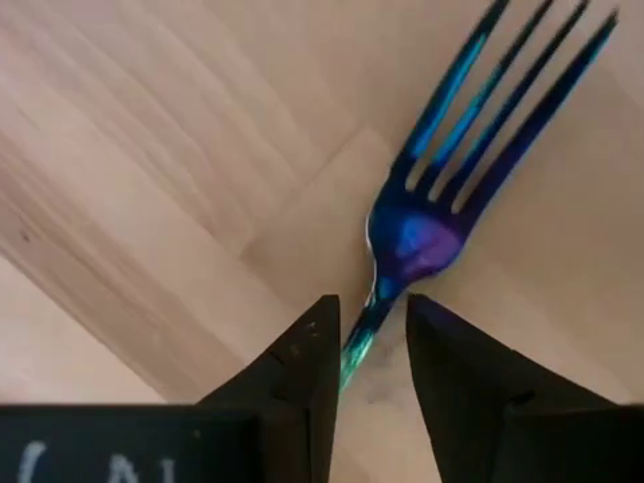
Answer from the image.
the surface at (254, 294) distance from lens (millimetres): 115
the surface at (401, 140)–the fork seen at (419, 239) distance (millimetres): 25
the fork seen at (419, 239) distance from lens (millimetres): 96
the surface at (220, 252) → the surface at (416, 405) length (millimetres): 67
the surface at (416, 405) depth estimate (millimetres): 117
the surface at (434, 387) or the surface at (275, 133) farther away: surface at (275, 133)
